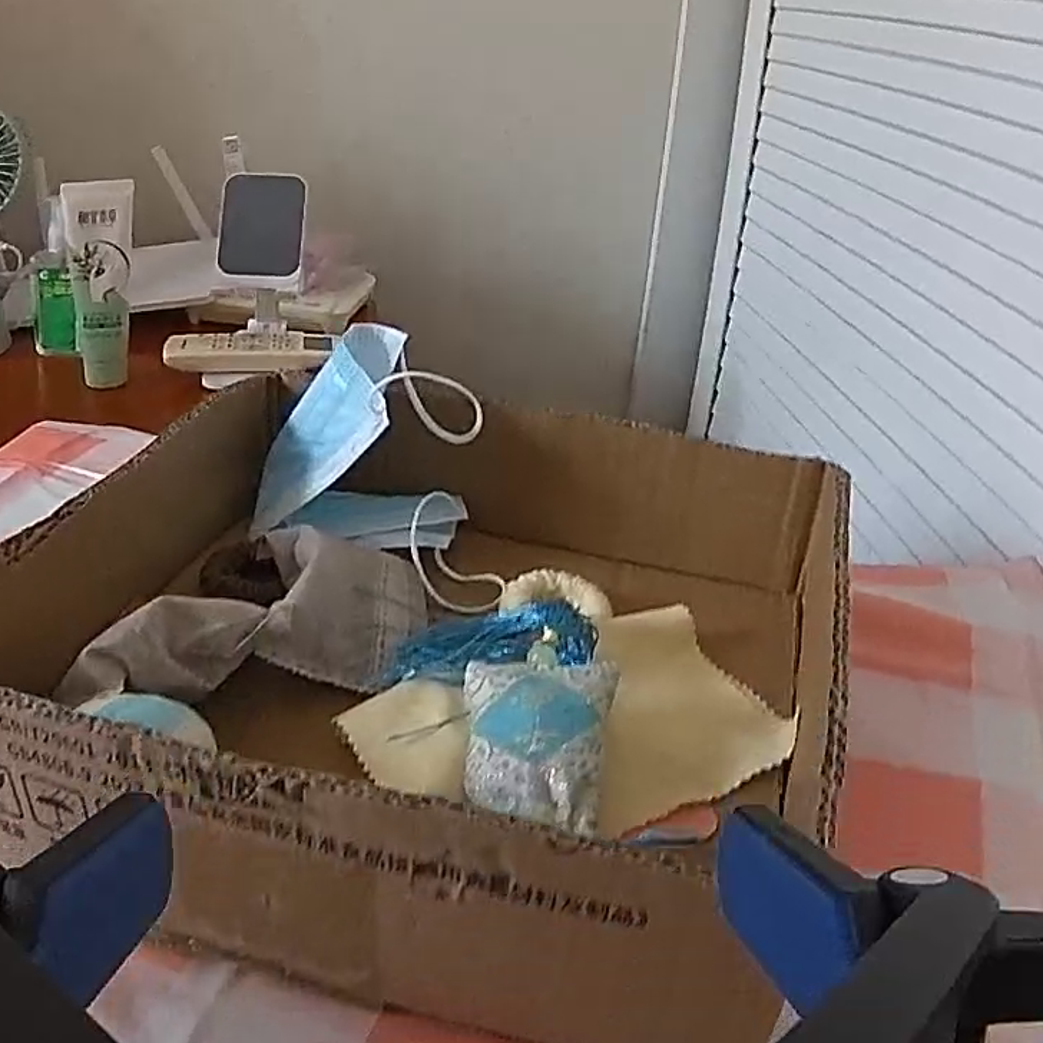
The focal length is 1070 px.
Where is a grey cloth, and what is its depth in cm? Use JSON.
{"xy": [344, 612], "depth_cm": 35.1}
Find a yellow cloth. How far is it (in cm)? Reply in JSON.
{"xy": [686, 735], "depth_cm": 33.2}
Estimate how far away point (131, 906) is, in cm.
12.2
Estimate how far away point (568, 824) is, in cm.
27.9
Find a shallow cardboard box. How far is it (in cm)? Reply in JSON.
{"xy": [416, 903], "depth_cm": 23.2}
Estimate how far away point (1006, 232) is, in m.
0.51
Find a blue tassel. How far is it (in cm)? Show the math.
Location: (440, 651)
Opposite edges: (392, 659), (595, 627)
Apparent size = √((595 - 392)² + (659 - 627)²) = 206 px
Physical size ≈ 6.8 cm
Distance from the camera = focal length · physical size / apparent size = 1070 · 6.8 / 206 = 35.3 cm
